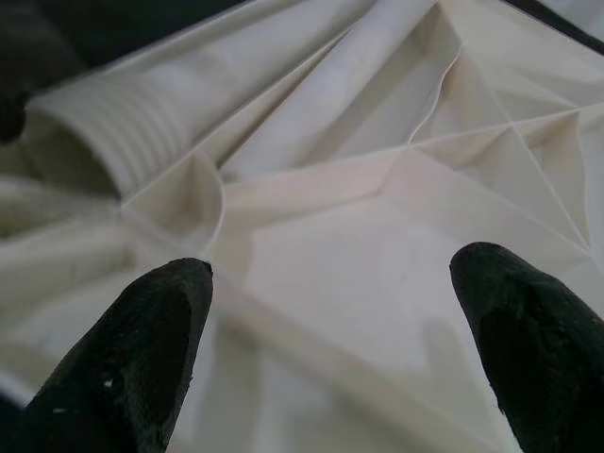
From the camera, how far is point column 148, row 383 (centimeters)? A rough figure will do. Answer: 7 cm.
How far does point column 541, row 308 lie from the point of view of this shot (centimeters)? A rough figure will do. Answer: 7 cm.
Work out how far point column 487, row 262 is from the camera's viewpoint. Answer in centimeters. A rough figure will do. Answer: 9 cm.
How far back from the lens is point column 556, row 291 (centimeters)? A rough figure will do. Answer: 7 cm.
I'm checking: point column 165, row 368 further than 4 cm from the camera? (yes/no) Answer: Yes.
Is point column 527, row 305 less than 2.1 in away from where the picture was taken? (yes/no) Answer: No.
